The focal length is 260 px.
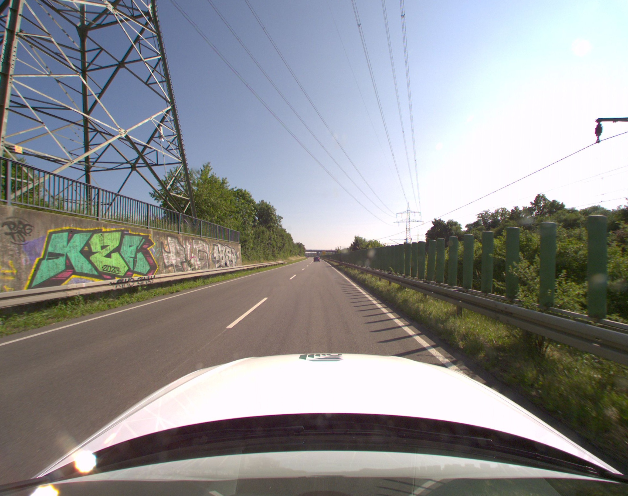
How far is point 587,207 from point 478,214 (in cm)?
2664

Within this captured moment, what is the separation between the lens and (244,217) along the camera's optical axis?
132 feet

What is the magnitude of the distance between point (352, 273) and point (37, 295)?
17577mm

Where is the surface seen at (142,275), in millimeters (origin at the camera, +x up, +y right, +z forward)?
(-1090, -6926, 10605)

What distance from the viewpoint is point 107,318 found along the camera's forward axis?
21.8ft

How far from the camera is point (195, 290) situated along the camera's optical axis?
1219 centimetres

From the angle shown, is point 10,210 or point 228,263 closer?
point 10,210

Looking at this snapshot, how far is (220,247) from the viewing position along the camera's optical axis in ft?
63.1

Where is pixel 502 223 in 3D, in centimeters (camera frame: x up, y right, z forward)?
(555, 4443, 6125)

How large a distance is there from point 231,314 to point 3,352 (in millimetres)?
3928

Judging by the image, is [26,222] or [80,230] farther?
[80,230]

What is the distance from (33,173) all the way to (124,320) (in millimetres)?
4491

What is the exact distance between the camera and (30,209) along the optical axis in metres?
6.91

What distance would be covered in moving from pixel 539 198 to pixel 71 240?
71038 mm

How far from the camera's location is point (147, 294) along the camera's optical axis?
10.2 metres

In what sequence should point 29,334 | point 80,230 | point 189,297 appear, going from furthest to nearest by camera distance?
point 189,297 > point 80,230 > point 29,334

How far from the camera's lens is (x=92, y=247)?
8.41 metres

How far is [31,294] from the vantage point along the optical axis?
613cm

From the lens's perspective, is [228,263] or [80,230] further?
[228,263]

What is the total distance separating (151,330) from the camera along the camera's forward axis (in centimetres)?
554

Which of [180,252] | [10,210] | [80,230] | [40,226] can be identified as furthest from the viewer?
[180,252]

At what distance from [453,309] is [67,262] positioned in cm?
1043

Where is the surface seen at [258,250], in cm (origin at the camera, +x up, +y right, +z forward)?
(-53, -910, 4347)
